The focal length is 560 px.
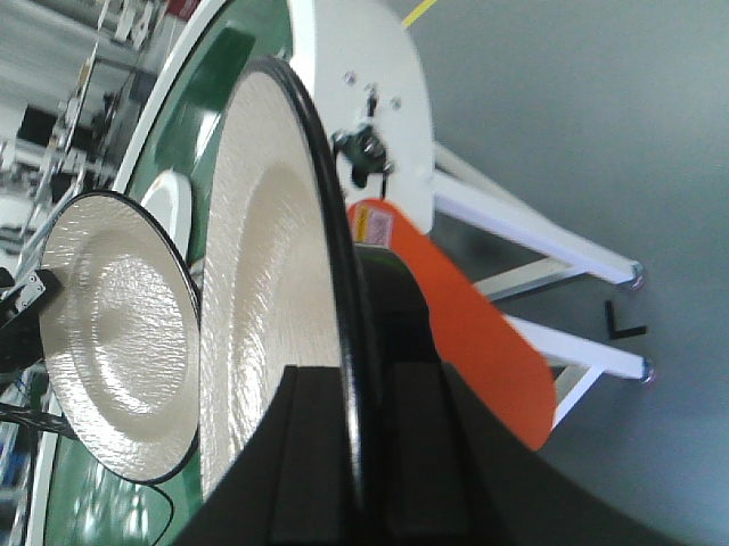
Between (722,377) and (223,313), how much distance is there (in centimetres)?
109.0

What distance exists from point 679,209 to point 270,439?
1.27 m

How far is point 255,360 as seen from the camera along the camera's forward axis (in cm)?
23.6

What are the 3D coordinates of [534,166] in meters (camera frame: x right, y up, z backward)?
(0.471, 0.241, -1.517)

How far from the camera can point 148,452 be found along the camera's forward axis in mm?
395

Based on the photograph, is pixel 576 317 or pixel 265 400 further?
pixel 576 317

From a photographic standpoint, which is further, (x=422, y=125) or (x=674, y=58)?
(x=674, y=58)

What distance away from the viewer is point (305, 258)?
20.2 centimetres

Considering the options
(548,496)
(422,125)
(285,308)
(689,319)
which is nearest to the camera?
(548,496)

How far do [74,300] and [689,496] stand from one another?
108.2cm

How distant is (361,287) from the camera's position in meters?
0.11

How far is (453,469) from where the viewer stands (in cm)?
8.2

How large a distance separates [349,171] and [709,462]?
0.85 m

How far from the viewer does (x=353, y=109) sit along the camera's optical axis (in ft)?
2.43

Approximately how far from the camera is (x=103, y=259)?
43.1 centimetres

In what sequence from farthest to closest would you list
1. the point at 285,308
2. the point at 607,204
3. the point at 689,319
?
the point at 607,204
the point at 689,319
the point at 285,308

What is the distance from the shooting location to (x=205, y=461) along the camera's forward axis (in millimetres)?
234

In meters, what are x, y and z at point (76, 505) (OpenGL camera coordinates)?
(-0.638, -0.567, -1.293)

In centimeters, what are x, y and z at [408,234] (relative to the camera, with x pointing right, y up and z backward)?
(5.7, 2.5, -66.0)

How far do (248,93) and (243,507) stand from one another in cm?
15.4

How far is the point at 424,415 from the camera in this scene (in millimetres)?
93

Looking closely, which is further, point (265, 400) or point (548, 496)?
point (265, 400)

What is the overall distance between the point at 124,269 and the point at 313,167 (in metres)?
0.34
